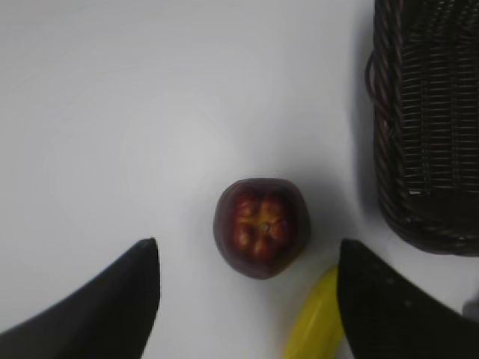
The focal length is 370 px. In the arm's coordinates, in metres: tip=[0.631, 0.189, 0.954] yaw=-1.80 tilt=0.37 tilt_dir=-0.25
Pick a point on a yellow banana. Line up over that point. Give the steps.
Yellow banana: pixel (316, 333)
Going straight down, the gripper lands at: (244, 224)
Error right in the image ≈ 0.051 m
Error up in the image ≈ -0.078 m
Image right, in the arm's axes = (cos(yaw), sin(yaw)) = (cos(-1.80), sin(-1.80)) = (-0.227, -0.974)
Image up, in the arm's axes = (-sin(yaw), cos(yaw)) = (0.974, -0.227)
Move = error right × image right + error up × image up = 0.051 × (-0.227, -0.974) + (-0.078) × (0.974, -0.227) = (-0.088, -0.032) m
Goal = tip + move = (0.631, 0.189) + (-0.088, -0.032) = (0.543, 0.157) m
Distance to move = √((-0.088)² + (-0.032)²) = 0.094 m
Lined up to begin with (within 0.02 m)? 0.094 ≥ 0.02, so no
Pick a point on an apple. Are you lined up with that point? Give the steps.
Apple: pixel (262, 227)
Going straight down, the gripper lands at: (244, 224)
Error right in the image ≈ 0.012 m
Error up in the image ≈ -0.002 m
Image right, in the arm's axes = (cos(yaw), sin(yaw)) = (cos(-1.80), sin(-1.80)) = (-0.227, -0.974)
Image up, in the arm's axes = (-sin(yaw), cos(yaw)) = (0.974, -0.227)
Move = error right × image right + error up × image up = 0.012 × (-0.227, -0.974) + (-0.002) × (0.974, -0.227) = (-0.005, -0.011) m
Goal = tip + move = (0.631, 0.189) + (-0.005, -0.011) = (0.626, 0.178) m
Distance to move = √((-0.005)² + (-0.011)²) = 0.012 m
Lined up (within 0.02 m)? 0.012 < 0.02, so yes
